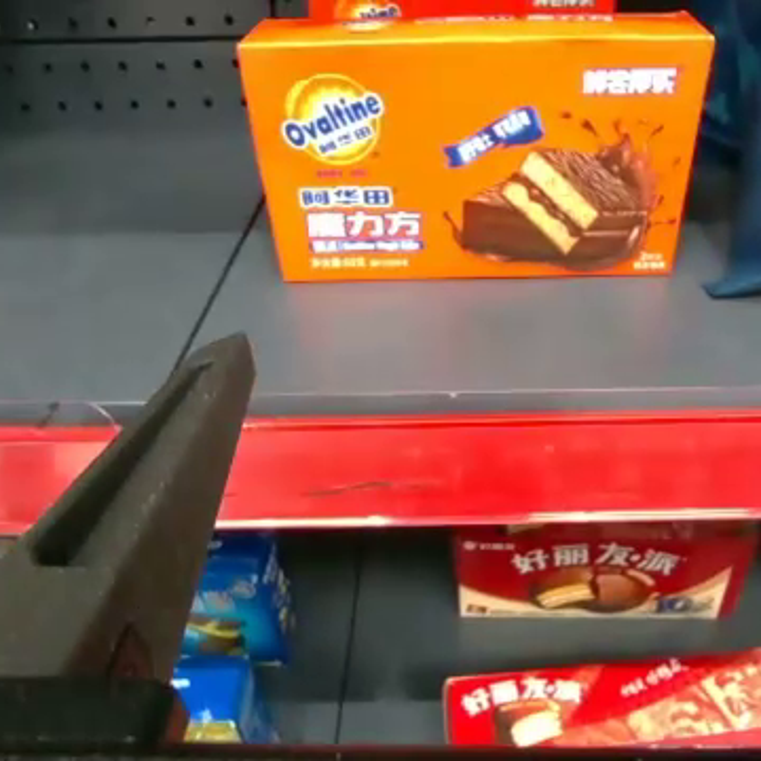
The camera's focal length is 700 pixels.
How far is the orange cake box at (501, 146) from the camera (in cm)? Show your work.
Actual size ≈ 17.5 cm
Opposite edges: (256, 150), (693, 143)
Apparent size = √((693 - 256)² + (150 - 143)²) = 437 px
Distance = focal length · actual size / apparent size = 700 · 17.5 / 437 = 28.0 cm
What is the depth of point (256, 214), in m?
0.370
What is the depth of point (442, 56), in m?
0.258
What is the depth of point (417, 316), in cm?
29.0
